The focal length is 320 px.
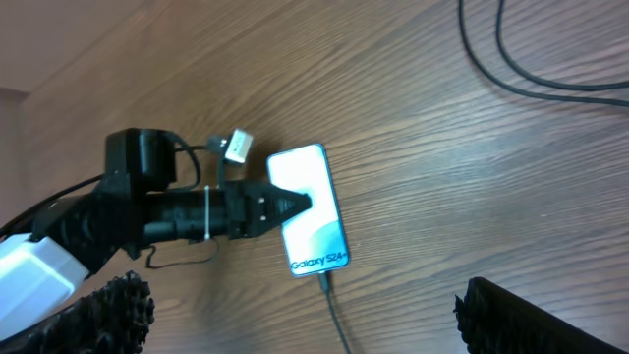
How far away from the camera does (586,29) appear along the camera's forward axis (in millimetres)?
299

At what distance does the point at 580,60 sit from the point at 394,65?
177 mm

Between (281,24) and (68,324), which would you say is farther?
(281,24)

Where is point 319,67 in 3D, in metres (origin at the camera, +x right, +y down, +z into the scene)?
(0.011, -0.143, 0.422)

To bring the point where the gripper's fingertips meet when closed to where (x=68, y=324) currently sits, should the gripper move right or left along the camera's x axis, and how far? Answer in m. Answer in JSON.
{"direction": "left", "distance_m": 0.049}

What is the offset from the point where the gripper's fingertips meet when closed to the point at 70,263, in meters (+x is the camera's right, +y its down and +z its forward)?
(-0.201, 0.038, 0.169)

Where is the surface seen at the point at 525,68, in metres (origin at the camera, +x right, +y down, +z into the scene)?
(0.216, -0.108, 0.320)

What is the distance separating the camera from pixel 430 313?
357 mm

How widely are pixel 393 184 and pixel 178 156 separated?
1.190ft

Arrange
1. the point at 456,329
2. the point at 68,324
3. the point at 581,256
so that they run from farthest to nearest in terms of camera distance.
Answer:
the point at 456,329 → the point at 581,256 → the point at 68,324

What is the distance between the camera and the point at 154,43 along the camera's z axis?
0.57 meters

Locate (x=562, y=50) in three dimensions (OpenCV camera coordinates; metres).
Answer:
(0.243, -0.121, 0.306)

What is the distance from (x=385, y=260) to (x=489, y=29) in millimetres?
279

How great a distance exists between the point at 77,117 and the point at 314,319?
0.65m

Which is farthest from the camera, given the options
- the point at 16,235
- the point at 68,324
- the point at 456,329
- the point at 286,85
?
the point at 286,85

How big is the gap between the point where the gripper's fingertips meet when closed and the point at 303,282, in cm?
35.4

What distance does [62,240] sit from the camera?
0.27 m

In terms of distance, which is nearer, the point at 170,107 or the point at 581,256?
the point at 581,256

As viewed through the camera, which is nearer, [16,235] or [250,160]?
[16,235]

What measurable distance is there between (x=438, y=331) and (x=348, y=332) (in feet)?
0.36

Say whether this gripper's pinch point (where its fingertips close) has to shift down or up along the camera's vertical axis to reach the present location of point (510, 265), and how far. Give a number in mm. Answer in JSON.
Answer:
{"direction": "down", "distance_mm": 57}

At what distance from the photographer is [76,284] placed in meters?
0.26

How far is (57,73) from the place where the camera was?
0.72 metres

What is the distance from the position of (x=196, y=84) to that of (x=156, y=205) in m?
0.26

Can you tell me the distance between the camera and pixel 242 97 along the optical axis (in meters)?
0.48

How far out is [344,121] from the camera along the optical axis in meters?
0.41

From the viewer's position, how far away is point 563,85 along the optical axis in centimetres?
30.3
